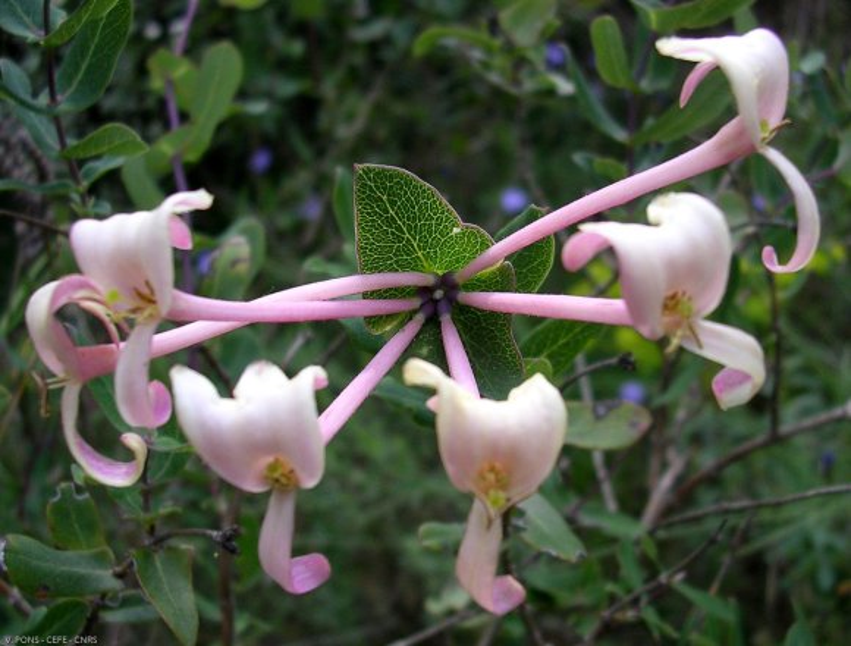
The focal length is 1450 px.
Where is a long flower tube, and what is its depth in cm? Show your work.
Location: (719, 150)
Endpoints: (461, 279), (787, 91)
Span in pixels = √((787 − 461)² + (279 − 91)²) = 376 px
Actual span ≈ 3.7 cm
Depth = focal length × actual span / span in pixels = 1450 × 3.7 / 376 = 14.3 cm
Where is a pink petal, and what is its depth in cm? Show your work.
Location: (803, 216)
Endpoints: (781, 153), (798, 269)
Span in pixels = √((798 − 781)² + (269 − 153)²) = 117 px
Actual span ≈ 1.2 cm
Depth = focal length × actual span / span in pixels = 1450 × 1.2 / 117 = 14.9 cm
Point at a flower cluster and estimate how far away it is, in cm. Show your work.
Location: (467, 423)
Endpoints: (68, 429), (813, 229)
Span in pixels = √((813 − 68)² + (429 − 229)²) = 771 px
Actual span ≈ 7.0 cm
Depth = focal length × actual span / span in pixels = 1450 × 7.0 / 771 = 13.2 cm
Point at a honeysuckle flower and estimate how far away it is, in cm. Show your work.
Location: (492, 467)
Endpoints: (489, 400), (498, 614)
Span in pixels = √((498 − 489)² + (614 − 400)²) = 214 px
Actual span ≈ 1.8 cm
Depth = focal length × actual span / span in pixels = 1450 × 1.8 / 214 = 12.2 cm
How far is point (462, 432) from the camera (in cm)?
12.4
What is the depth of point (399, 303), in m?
0.150
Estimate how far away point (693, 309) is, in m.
0.132
